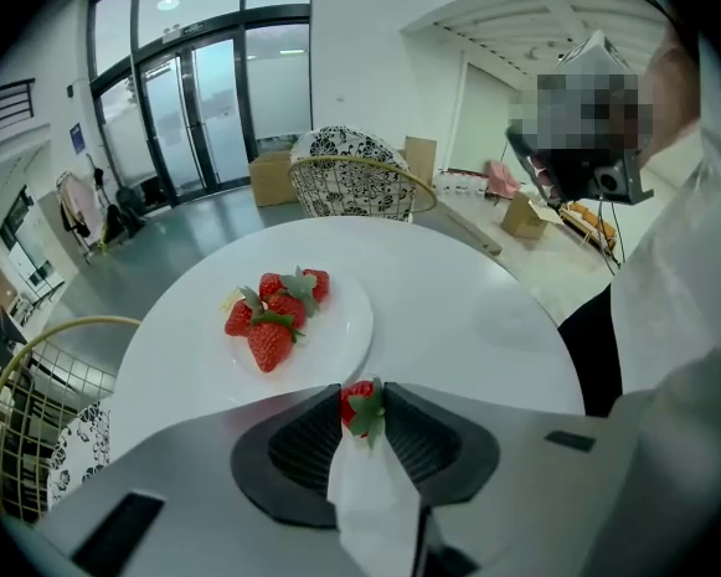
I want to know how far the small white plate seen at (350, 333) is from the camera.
15.1cm
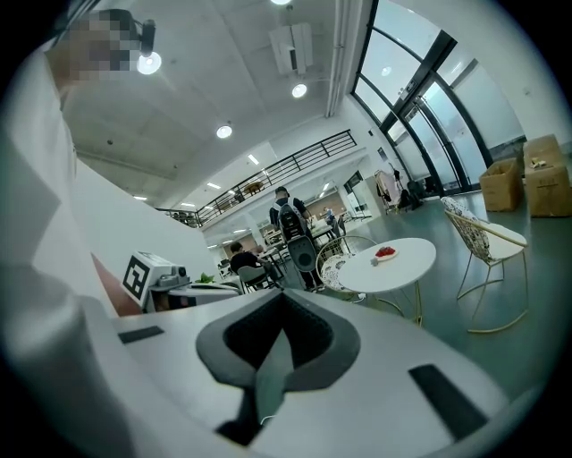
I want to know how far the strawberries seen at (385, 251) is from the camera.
60.4cm
